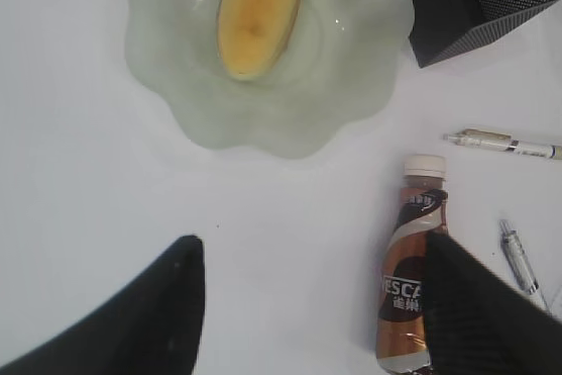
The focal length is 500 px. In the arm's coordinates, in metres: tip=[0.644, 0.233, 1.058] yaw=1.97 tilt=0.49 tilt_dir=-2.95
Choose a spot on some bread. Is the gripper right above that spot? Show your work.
Bread: pixel (259, 1)
Going straight down, the gripper lands at: (269, 216)
Gap right in the picture ≈ -0.011 m
Gap up in the picture ≈ 0.156 m
Picture right, in the arm's axes = (cos(yaw), sin(yaw)) = (cos(1.97), sin(1.97)) = (-0.389, 0.921)
Picture up, in the arm's axes = (-sin(yaw), cos(yaw)) = (-0.921, -0.389)
Move = gap right × picture right + gap up × picture up = -0.011 × (-0.389, 0.921) + 0.156 × (-0.921, -0.389) = (-0.139, -0.071) m
Target = tip + move = (0.644, 0.233) + (-0.139, -0.071) = (0.505, 0.162) m
Distance to move = √((-0.139)² + (-0.071)²) = 0.156 m
Lined up (within 0.02 m)? 0.156 ≥ 0.02, so no
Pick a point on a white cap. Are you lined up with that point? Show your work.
White cap: pixel (421, 165)
Going straight down, the gripper lands at: (269, 216)
Gap right in the picture ≈ 0.116 m
Gap up in the picture ≈ 0.041 m
Picture right, in the arm's axes = (cos(yaw), sin(yaw)) = (cos(1.97), sin(1.97)) = (-0.389, 0.921)
Picture up, in the arm's axes = (-sin(yaw), cos(yaw)) = (-0.921, -0.389)
Move = gap right × picture right + gap up × picture up = 0.116 × (-0.389, 0.921) + 0.041 × (-0.921, -0.389) = (-0.083, 0.091) m
Target = tip + move = (0.644, 0.233) + (-0.083, 0.091) = (0.561, 0.324) m
Distance to move = √((-0.083)² + 0.091²) = 0.123 m
Lined up (within 0.02 m)? 0.123 ≥ 0.02, so no
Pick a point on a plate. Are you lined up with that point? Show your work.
Plate: pixel (334, 77)
Going straight down, the gripper lands at: (269, 216)
Gap right in the picture ≈ 0.053 m
Gap up in the picture ≈ 0.116 m
Picture right, in the arm's axes = (cos(yaw), sin(yaw)) = (cos(1.97), sin(1.97)) = (-0.389, 0.921)
Picture up, in the arm's axes = (-sin(yaw), cos(yaw)) = (-0.921, -0.389)
Move = gap right × picture right + gap up × picture up = 0.053 × (-0.389, 0.921) + 0.116 × (-0.921, -0.389) = (-0.127, 0.004) m
Target = tip + move = (0.644, 0.233) + (-0.127, 0.004) = (0.517, 0.237) m
Distance to move = √((-0.127)² + 0.004²) = 0.127 m
Lined up (within 0.02 m)? 0.127 ≥ 0.02, so no
